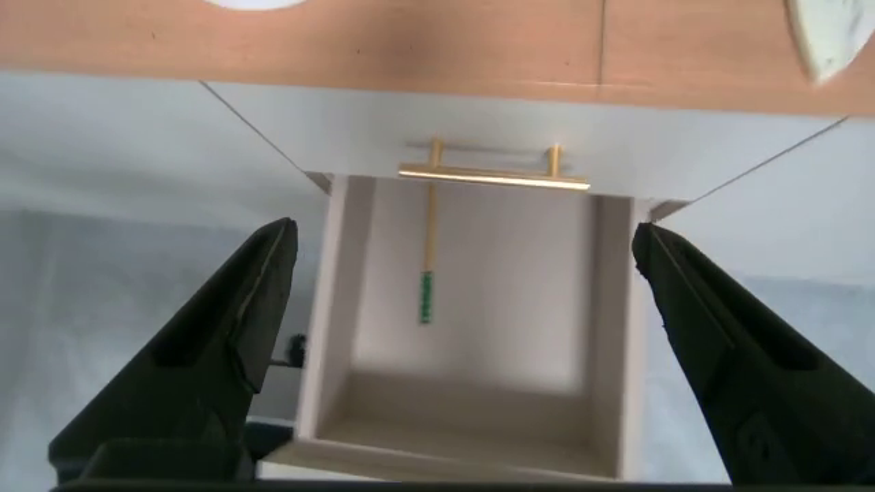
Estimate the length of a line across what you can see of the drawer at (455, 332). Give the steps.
Real span: about 34.0 cm
Edges: (312, 323), (642, 346)
Span in the image = sqrt((642 - 312)^2 + (346 - 323)^2) = 331 px
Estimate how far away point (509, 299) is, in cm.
59.3
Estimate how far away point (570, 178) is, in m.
0.34
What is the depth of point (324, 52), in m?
0.23
